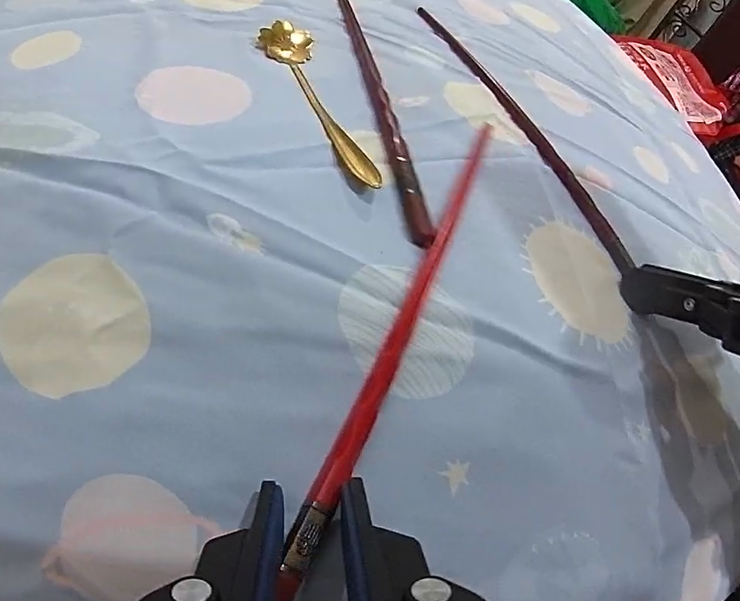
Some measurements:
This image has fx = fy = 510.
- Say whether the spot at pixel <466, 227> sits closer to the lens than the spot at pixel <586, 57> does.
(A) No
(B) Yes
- (B) Yes
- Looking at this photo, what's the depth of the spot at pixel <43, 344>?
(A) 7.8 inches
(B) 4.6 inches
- (B) 4.6 inches
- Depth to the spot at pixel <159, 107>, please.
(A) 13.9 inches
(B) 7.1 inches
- (B) 7.1 inches
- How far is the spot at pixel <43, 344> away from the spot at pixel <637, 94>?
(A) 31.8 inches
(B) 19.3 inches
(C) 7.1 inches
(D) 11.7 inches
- (B) 19.3 inches
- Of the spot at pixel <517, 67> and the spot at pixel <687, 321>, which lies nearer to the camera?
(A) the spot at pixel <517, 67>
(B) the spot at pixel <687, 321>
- (B) the spot at pixel <687, 321>
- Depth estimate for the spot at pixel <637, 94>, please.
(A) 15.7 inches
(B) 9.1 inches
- (A) 15.7 inches
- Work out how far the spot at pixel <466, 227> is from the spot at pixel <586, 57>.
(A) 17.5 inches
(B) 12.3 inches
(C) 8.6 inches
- (B) 12.3 inches
